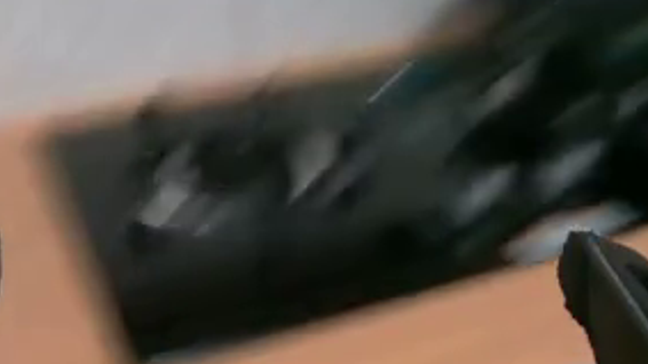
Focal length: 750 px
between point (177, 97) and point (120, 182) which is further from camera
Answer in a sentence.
When point (177, 97) and point (120, 182) are compared by camera distance, the farther is point (177, 97).
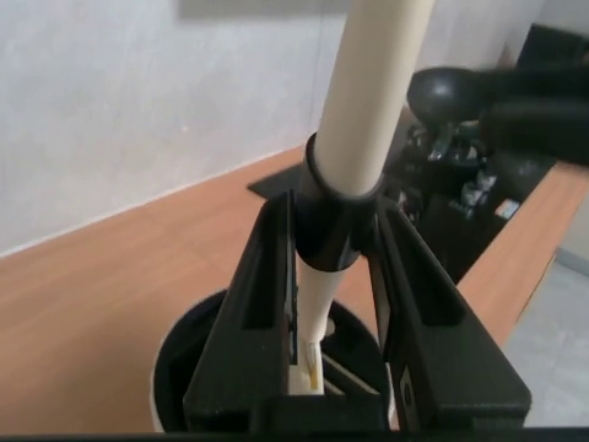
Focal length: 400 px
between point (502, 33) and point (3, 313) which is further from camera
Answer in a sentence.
When point (502, 33) and point (3, 313) are compared by camera distance, the farther is point (502, 33).
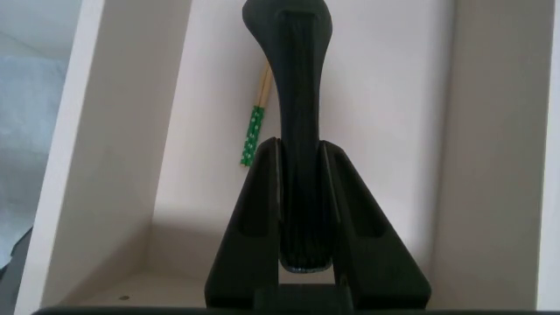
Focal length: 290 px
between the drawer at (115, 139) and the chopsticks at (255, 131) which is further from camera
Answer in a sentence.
When the drawer at (115, 139) and the chopsticks at (255, 131) are compared by camera distance, the farther is the chopsticks.
